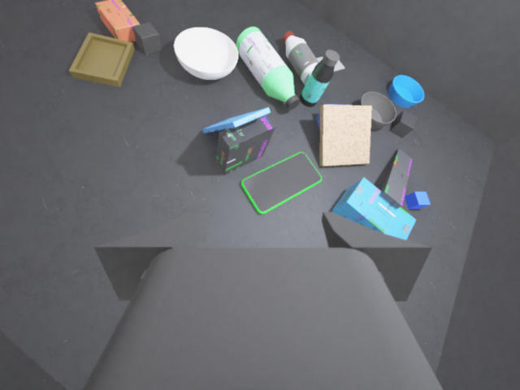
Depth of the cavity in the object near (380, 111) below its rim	3.6 cm
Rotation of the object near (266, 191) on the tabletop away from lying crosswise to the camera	33 deg
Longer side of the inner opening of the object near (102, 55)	9.4 cm
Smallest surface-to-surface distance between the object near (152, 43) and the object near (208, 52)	4.1 cm
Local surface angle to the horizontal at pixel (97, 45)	0 deg
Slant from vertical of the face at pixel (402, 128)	1 deg
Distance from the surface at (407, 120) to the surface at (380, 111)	6.6 cm
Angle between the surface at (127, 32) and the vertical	0 deg
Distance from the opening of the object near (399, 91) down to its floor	2.6 cm
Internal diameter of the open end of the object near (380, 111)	8.9 cm
